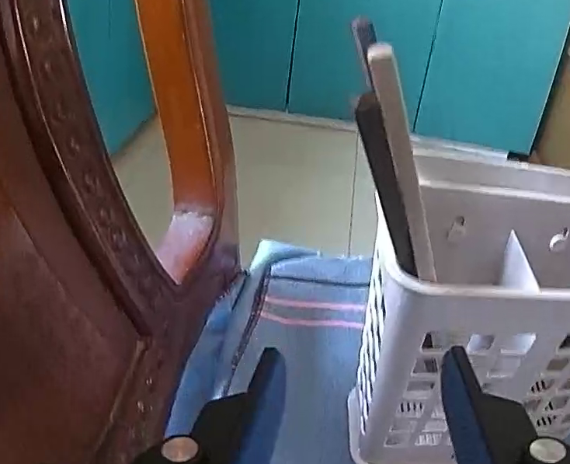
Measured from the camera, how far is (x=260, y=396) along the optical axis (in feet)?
0.33

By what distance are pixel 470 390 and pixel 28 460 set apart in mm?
124

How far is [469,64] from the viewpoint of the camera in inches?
52.00

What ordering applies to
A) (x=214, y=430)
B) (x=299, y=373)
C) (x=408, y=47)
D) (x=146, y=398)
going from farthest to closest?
(x=408, y=47)
(x=299, y=373)
(x=146, y=398)
(x=214, y=430)

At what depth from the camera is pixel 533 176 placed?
0.678ft

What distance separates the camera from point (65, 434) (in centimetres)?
13.7

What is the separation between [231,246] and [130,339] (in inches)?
5.06

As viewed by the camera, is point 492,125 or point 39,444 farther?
point 492,125

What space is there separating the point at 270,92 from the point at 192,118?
1297 millimetres

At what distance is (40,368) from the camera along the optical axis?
12.9 cm

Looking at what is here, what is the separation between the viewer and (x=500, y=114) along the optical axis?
4.605 ft

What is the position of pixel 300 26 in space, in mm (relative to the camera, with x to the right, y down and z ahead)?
(30, -614, 1342)

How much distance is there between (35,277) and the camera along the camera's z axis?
130 mm

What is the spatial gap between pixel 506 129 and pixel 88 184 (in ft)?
5.03

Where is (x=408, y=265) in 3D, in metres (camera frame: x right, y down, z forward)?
(0.042, 0.011, 0.159)

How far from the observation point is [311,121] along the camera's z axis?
5.036ft

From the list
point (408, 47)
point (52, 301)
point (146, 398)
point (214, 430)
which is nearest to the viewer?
point (214, 430)

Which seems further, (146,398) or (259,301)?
(259,301)

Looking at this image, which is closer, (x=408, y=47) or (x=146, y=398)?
(x=146, y=398)

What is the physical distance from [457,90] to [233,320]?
131.3 centimetres

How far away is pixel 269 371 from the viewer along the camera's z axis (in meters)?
0.11

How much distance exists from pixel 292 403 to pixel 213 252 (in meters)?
0.10

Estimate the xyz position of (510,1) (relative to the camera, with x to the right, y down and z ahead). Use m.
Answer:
(0.637, -0.688, 1.177)
